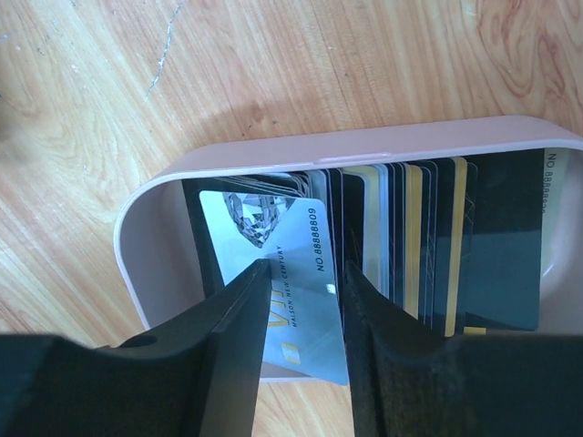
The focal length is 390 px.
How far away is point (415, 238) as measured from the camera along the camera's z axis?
139mm

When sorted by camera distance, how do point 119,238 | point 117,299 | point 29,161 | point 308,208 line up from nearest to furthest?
1. point 308,208
2. point 119,238
3. point 29,161
4. point 117,299

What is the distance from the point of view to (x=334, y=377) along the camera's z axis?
6.42 inches

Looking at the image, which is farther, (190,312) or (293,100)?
(293,100)

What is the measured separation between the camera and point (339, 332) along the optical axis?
0.15m

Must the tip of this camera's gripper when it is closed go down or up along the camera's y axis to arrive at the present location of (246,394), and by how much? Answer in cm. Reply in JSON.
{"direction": "down", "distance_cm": 2.6}

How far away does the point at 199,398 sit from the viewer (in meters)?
0.06

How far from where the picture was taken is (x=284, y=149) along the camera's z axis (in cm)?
14.1

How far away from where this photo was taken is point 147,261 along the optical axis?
6.67 inches

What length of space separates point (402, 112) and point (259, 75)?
5.9cm

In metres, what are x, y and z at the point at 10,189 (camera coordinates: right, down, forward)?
(-0.138, -0.014, 0.202)

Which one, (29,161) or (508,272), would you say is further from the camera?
(29,161)

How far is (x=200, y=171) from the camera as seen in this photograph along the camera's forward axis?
132mm

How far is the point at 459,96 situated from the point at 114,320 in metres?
0.22

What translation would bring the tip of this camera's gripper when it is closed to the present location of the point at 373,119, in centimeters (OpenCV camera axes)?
(2.8, -5.9, 0.9)

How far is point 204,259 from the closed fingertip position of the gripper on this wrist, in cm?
4.1

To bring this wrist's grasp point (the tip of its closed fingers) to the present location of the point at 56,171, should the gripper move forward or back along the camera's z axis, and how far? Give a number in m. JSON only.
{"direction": "forward", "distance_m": 0.044}

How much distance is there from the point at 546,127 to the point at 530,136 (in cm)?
1.5

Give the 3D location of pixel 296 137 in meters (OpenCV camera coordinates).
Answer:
(0.002, -0.032, 0.154)

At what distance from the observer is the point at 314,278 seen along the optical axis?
14.2 cm

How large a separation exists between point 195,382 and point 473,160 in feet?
0.36

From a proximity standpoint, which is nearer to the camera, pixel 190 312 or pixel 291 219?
pixel 190 312

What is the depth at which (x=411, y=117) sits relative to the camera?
155mm

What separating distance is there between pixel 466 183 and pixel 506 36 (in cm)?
5.8

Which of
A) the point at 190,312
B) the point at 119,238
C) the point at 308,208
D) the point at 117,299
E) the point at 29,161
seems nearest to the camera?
the point at 190,312

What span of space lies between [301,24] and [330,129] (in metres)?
0.04

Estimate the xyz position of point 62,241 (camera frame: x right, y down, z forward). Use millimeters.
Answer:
(-119, 12, 213)
